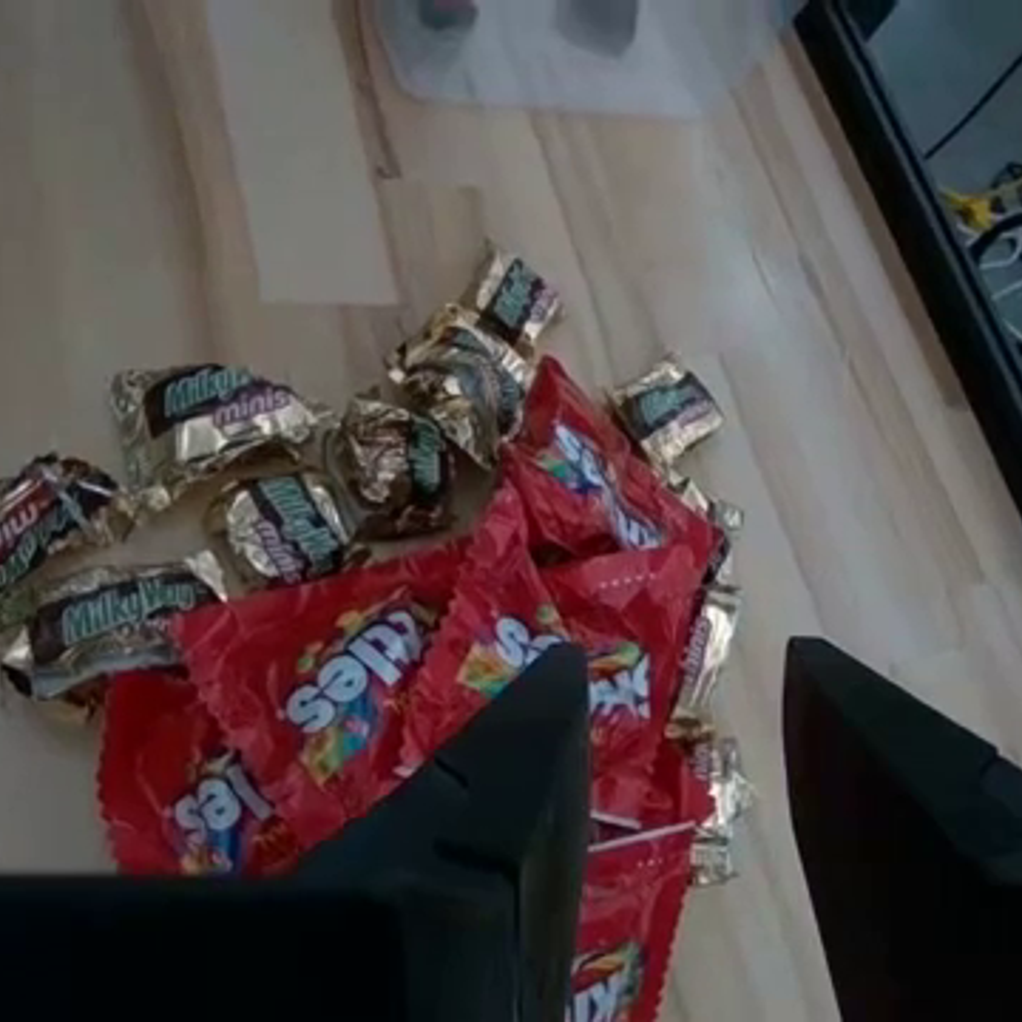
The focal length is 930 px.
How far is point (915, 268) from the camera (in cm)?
42.1
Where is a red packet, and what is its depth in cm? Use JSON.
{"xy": [194, 824], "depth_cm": 18.8}
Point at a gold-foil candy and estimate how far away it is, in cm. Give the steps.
Location: (668, 413)
Endpoints: (642, 379), (693, 444)
Size in the image = sqrt((693 - 642)**2 + (444 - 379)**2) = 83 px
Real size ~ 2.7 cm
Depth = focal length * real size / size in the image = 930 * 2.7 / 83 = 30.3 cm
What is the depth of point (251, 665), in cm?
19.6
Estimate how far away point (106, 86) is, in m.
0.270
